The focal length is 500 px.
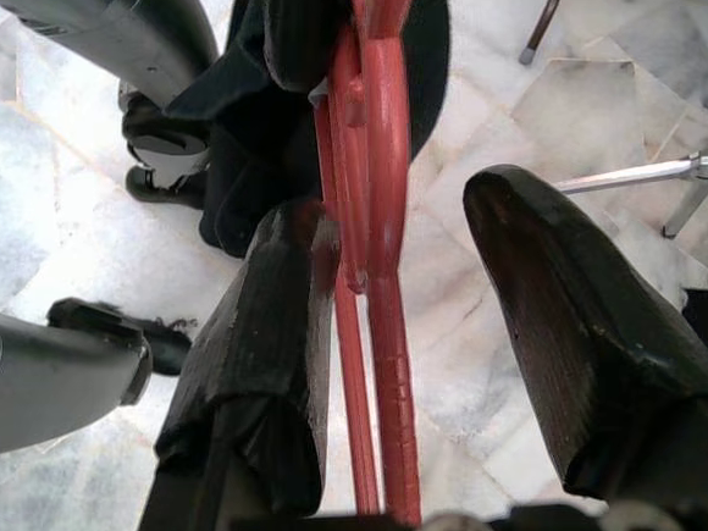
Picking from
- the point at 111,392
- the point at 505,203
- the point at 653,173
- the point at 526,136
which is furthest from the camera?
the point at 526,136

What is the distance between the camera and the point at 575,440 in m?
0.07

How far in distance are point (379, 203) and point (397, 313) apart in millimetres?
21

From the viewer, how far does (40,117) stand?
29.32 inches

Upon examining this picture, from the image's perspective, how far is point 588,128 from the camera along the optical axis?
0.97 m

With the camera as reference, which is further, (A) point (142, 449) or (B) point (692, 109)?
(B) point (692, 109)

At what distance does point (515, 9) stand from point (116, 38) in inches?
35.96

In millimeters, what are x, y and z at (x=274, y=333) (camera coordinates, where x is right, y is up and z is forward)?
(-10, -8, 61)

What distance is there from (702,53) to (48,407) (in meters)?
1.35

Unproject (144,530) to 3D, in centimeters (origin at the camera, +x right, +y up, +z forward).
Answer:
(-2.6, -3.3, 6.1)

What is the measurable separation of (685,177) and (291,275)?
801mm

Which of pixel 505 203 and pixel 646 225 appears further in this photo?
pixel 646 225

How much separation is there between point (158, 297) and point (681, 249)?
3.307ft

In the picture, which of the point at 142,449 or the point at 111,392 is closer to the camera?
the point at 111,392

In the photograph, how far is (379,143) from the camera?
0.08m

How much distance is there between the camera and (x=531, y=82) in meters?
0.96

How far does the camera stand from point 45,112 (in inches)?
29.40

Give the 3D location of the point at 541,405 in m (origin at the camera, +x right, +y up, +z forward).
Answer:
(0.029, -0.022, 0.074)

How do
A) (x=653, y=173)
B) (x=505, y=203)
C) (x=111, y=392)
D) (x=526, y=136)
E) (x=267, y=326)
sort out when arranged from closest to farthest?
1. (x=267, y=326)
2. (x=505, y=203)
3. (x=111, y=392)
4. (x=653, y=173)
5. (x=526, y=136)

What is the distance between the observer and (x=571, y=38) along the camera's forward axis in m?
0.99

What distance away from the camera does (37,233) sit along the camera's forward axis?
28.47 inches

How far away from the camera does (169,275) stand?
2.468 feet

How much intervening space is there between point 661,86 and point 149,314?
111.4 centimetres
